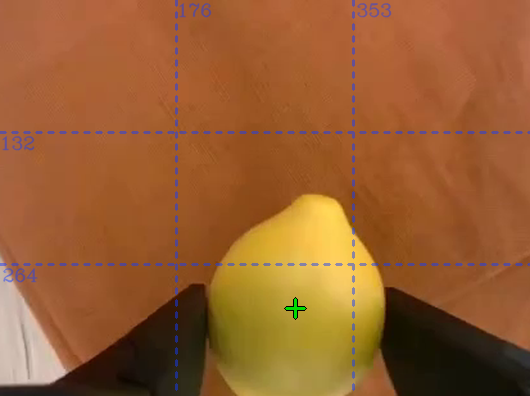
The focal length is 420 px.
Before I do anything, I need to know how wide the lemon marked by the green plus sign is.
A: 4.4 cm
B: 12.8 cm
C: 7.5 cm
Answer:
A
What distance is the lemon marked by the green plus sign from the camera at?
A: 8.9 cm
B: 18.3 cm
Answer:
A
